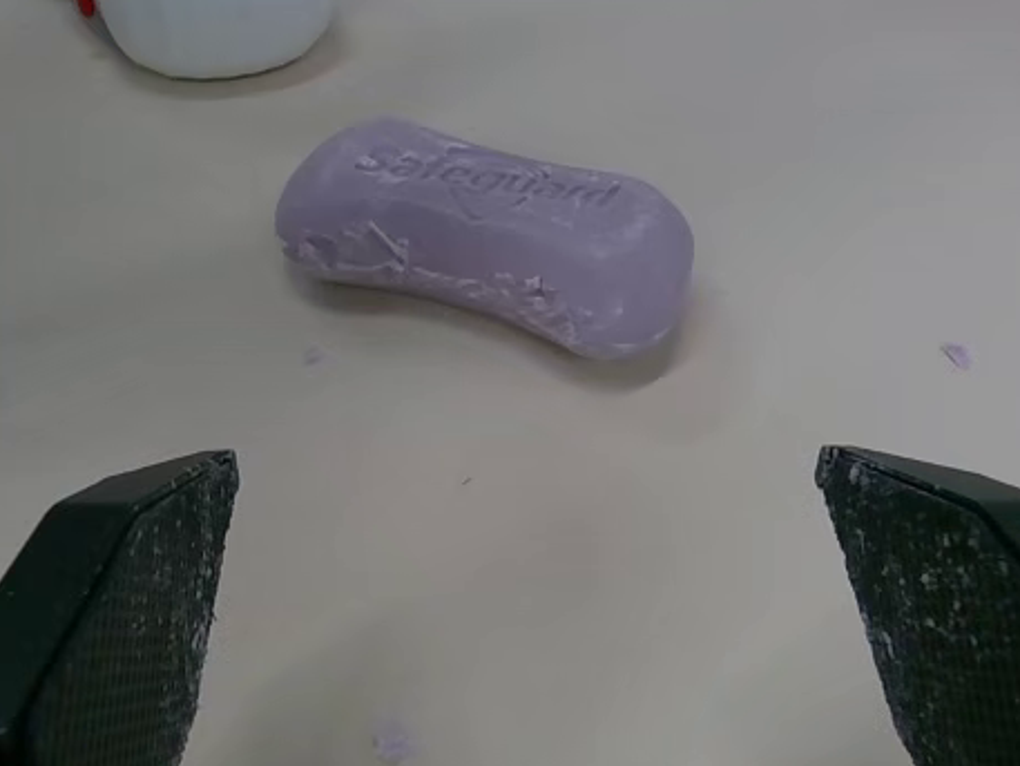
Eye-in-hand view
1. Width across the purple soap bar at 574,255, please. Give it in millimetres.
About 32 millimetres
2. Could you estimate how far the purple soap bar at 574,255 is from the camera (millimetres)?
About 160 millimetres
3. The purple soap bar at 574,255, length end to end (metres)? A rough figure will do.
About 0.08 metres
